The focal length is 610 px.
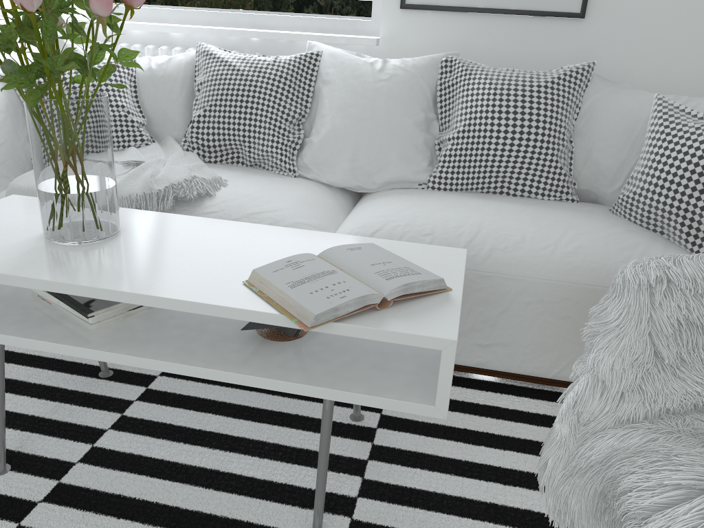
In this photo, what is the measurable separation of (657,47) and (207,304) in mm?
2116

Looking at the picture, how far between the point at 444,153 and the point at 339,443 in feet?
3.43

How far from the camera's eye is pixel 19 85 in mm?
1125

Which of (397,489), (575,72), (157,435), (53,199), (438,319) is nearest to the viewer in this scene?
(438,319)

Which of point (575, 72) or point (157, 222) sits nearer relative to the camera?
point (157, 222)

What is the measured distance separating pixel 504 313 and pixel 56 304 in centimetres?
115

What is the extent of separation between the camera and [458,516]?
4.38 feet

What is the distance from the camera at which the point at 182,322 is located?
131cm

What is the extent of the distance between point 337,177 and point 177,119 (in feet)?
2.33

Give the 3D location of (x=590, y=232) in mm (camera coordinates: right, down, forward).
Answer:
(696, -93, 1776)

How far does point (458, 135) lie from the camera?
6.76ft

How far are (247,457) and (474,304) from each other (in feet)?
2.44

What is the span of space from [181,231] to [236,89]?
979 millimetres

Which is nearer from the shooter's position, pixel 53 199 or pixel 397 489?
pixel 53 199

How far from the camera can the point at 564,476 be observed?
3.07 feet

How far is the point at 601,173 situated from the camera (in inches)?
80.5

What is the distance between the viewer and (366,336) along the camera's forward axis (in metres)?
1.05

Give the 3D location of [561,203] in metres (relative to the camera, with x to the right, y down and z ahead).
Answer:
(0.69, -0.20, 2.02)

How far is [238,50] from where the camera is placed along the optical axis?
2.63 metres

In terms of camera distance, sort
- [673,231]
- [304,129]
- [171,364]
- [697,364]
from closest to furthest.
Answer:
1. [697,364]
2. [171,364]
3. [673,231]
4. [304,129]

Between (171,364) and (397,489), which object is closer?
(171,364)

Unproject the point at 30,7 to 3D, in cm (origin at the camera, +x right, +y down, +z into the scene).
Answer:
(-53, -42, 100)

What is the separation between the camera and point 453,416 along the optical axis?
1671 millimetres
